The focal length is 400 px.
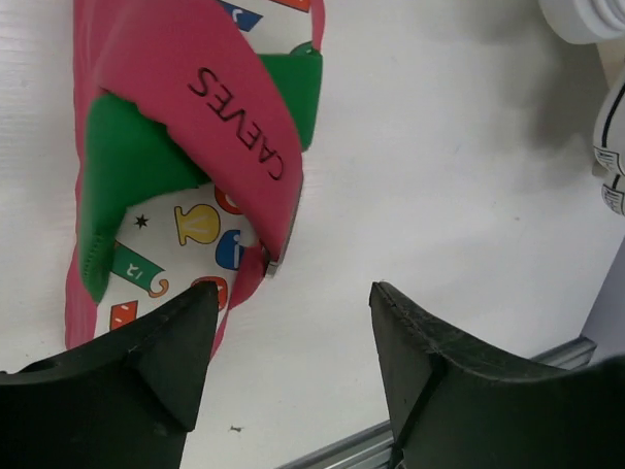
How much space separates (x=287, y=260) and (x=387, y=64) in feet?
0.453

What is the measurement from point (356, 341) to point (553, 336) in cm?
36.0

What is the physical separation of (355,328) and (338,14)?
0.754ft

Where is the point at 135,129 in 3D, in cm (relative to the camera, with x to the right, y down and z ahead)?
(-5.4, -3.2, 12.3)

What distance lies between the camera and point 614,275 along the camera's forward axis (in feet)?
1.842

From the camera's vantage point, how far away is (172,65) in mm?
119

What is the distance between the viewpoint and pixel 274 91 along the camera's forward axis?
0.445 feet

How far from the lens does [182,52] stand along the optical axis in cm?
11.9

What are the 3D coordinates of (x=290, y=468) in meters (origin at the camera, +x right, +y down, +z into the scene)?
(-0.021, 0.221, 0.374)

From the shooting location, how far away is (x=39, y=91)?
17.1 cm

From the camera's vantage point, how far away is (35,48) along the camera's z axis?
0.539 feet

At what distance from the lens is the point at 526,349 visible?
523 mm

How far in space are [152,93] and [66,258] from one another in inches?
4.99

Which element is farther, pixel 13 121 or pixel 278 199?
pixel 13 121

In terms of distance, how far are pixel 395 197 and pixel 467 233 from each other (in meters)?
0.101

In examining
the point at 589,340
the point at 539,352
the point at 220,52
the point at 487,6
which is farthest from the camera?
the point at 589,340

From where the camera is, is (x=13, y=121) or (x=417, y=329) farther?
(x=13, y=121)

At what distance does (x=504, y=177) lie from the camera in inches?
13.73

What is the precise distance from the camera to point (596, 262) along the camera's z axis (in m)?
0.516

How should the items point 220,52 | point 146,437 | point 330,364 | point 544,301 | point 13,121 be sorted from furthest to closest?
point 544,301, point 330,364, point 13,121, point 220,52, point 146,437

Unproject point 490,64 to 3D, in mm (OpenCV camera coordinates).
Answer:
(126, -121, 288)

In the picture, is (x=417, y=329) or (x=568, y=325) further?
(x=568, y=325)

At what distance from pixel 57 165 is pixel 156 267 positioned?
0.065m
